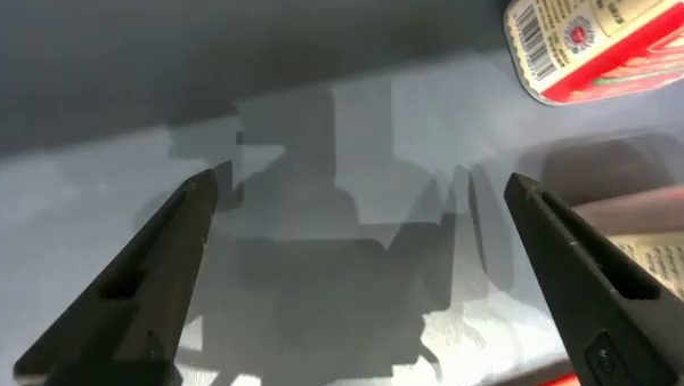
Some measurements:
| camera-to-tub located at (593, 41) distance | 0.124 m |
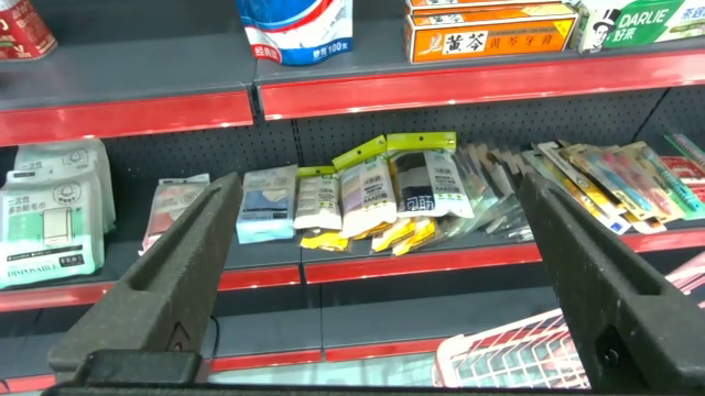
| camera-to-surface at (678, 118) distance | 0.916 m |
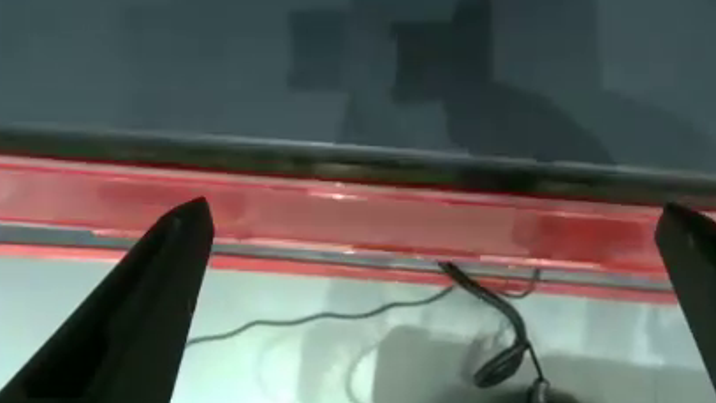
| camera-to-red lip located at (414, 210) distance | 0.177 m |
